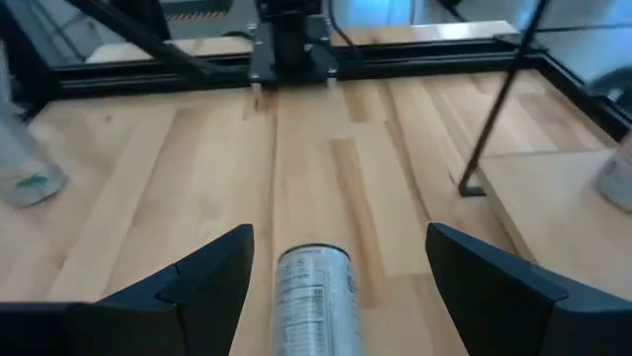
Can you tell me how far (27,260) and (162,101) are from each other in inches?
9.92

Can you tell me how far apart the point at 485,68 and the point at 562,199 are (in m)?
0.290

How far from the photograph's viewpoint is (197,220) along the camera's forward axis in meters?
0.308

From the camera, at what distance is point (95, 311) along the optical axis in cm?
3.9

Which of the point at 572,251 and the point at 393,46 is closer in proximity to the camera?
the point at 572,251

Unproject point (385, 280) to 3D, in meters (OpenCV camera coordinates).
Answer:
(0.059, 0.081, 0.259)

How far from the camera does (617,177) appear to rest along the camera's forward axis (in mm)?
236

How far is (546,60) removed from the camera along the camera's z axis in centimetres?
45.8

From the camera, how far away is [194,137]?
39.3 centimetres

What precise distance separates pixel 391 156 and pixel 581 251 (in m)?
0.185

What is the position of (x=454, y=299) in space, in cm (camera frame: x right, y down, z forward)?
(4.0, 3.4, 9.0)

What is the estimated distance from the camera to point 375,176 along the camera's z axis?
33.7 centimetres

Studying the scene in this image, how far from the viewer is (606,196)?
0.804 ft

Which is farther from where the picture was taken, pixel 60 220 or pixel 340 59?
pixel 340 59

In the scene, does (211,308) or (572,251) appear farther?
(572,251)

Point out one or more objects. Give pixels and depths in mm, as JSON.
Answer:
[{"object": "can", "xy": [313, 292], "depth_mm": 193}]

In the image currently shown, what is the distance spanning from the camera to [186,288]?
6.3cm

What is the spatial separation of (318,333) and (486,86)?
424 millimetres
